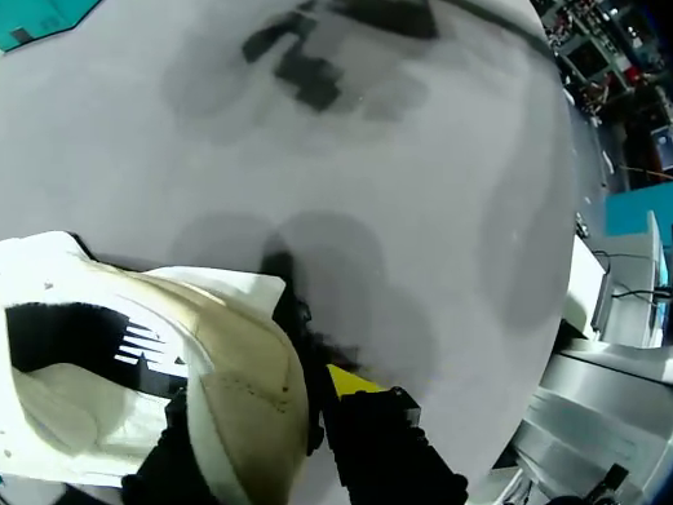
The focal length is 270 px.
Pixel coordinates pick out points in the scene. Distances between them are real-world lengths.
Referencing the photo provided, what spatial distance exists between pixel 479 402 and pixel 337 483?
12.7 centimetres

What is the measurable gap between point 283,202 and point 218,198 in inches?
1.50

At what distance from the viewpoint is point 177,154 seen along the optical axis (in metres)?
0.143

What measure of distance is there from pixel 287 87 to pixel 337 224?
3.95 inches

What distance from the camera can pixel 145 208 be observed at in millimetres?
137

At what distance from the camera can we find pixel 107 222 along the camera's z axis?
0.131 metres

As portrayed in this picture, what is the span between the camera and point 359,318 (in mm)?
158

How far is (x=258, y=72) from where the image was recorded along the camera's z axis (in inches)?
6.12

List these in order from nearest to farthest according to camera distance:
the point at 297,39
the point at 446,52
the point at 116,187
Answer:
1. the point at 116,187
2. the point at 297,39
3. the point at 446,52

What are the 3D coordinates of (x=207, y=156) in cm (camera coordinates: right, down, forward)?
(-7.7, -6.0, 14.6)

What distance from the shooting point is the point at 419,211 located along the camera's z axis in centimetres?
16.9

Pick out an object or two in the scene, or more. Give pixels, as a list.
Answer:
- cream sneaker [122, 346]

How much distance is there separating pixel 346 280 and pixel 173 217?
11.0 cm

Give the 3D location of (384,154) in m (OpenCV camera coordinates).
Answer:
(0.032, -0.063, 0.167)

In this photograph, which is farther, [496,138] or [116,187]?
[496,138]

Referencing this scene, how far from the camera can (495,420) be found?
0.580 feet

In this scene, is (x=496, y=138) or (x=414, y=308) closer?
(x=414, y=308)

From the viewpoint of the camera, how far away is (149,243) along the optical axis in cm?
13.6
